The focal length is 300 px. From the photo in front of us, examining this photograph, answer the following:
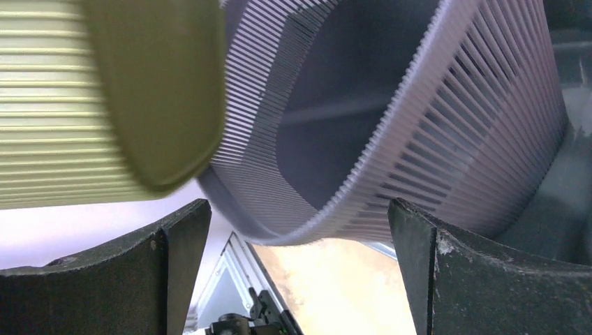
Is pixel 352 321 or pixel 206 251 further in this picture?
pixel 206 251

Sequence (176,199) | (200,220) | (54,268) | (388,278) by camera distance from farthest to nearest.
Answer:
(176,199)
(388,278)
(200,220)
(54,268)

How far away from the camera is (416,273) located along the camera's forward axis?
0.375ft

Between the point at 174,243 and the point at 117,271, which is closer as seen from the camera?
the point at 117,271

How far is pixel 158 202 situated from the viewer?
61.1 cm

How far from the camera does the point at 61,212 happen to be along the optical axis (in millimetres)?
525

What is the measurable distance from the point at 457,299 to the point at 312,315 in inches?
19.03

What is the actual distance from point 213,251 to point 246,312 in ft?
0.606

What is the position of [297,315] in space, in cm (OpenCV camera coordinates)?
(-0.8, 26.2, 54.5)

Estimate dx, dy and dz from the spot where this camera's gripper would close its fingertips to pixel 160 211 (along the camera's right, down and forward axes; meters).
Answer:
(-0.291, 0.066, 0.472)

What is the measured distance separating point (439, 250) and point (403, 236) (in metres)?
0.033

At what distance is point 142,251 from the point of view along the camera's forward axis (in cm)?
8.6

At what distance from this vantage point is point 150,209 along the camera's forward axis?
609mm

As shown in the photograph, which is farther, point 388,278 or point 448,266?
point 388,278

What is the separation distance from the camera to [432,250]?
10.0cm

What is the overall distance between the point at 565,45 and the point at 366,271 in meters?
0.366

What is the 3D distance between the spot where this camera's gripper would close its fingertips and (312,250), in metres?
0.424

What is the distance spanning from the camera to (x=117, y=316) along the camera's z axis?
2.95 inches

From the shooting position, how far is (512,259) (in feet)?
0.237

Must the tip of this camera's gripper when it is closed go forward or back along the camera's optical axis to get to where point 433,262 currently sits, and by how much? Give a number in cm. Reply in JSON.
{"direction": "back", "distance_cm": 5.0}

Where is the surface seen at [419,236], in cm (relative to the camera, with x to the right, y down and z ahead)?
(4.4, 2.4, 11.1)

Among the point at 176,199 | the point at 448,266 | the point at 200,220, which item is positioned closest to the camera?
the point at 448,266

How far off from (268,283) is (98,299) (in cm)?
58.7

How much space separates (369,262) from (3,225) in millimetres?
607

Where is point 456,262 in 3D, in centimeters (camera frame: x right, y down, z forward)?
(4.4, 2.6, 8.5)

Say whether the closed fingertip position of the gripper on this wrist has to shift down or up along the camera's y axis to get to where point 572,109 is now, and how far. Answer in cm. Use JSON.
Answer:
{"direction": "up", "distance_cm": 7.9}

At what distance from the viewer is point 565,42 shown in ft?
1.038
